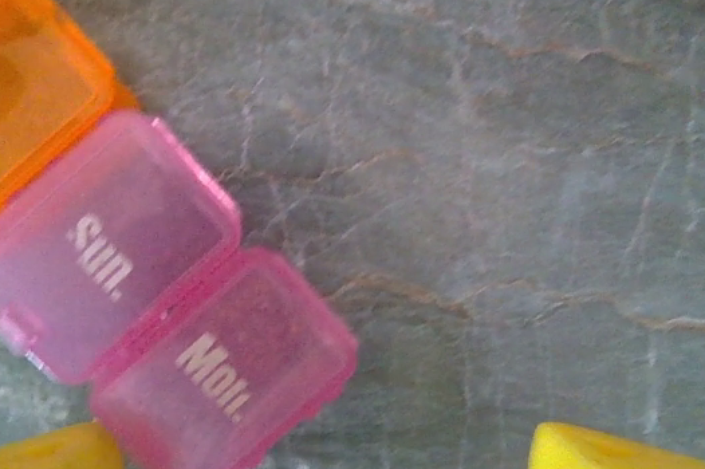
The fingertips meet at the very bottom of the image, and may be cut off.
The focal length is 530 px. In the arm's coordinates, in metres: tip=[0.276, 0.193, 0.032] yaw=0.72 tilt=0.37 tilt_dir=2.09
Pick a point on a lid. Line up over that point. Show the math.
Lid: at (125, 221)
Spot straight below the gripper: (321, 410)
Error right in the image ~ -0.032 m
Error up in the image ~ 0.041 m
Image right, in the arm's axes = (cos(yaw), sin(yaw)) = (cos(0.72), sin(0.72)) = (0.752, 0.659)
Image up, in the arm's axes = (-sin(yaw), cos(yaw)) = (-0.659, 0.752)
Move = error right * image right + error up * image up = -0.032 * (0.752, 0.659) + 0.041 * (-0.659, 0.752) = (-0.051, 0.010) m
Target = tip + move = (0.276, 0.193) + (-0.051, 0.010) = (0.225, 0.203) m
Distance to move = sqrt((-0.051)**2 + 0.010**2) = 0.052 m
Already lined up (within 0.02 m)? 0.052 >= 0.02, so no
